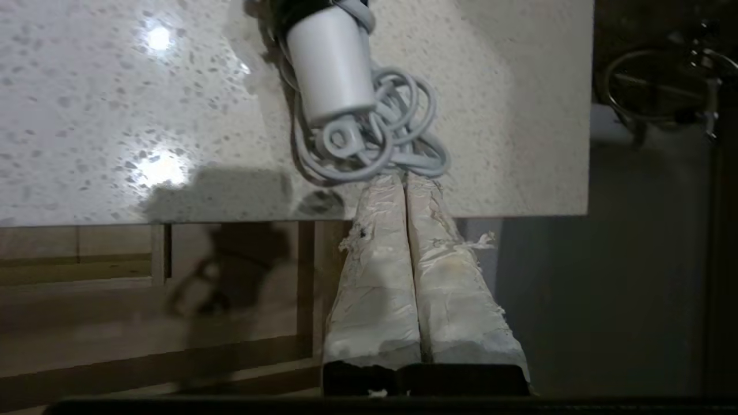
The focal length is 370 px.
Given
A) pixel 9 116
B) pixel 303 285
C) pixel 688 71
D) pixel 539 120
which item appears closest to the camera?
pixel 9 116

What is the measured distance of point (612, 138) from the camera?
2.410 ft

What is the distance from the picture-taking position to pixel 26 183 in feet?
0.522

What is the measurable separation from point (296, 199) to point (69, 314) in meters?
0.654

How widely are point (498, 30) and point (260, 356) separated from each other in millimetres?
696

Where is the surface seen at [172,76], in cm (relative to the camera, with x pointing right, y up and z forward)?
(-9.8, 6.5, 18.2)

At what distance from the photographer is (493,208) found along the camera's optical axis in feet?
0.910

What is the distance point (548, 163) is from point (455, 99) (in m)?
0.105

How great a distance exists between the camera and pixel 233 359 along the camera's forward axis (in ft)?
2.347

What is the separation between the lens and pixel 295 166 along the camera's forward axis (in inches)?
8.24

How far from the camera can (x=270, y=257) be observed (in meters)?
0.771

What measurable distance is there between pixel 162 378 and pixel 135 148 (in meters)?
0.654

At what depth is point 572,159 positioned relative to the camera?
0.313m

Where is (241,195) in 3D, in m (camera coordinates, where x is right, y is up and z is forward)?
(-0.069, 0.006, 0.197)

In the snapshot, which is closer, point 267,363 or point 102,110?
point 102,110

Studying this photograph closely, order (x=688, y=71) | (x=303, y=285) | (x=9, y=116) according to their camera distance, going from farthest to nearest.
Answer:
(x=303, y=285) → (x=688, y=71) → (x=9, y=116)

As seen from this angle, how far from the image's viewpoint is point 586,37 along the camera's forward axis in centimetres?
30.9

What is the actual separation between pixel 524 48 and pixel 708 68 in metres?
0.495

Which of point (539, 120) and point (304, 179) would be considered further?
point (539, 120)

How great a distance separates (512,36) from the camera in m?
0.276

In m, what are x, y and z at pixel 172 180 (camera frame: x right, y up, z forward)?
(-0.099, 0.014, 0.183)

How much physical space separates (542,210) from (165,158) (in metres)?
0.273

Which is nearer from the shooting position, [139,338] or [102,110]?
[102,110]
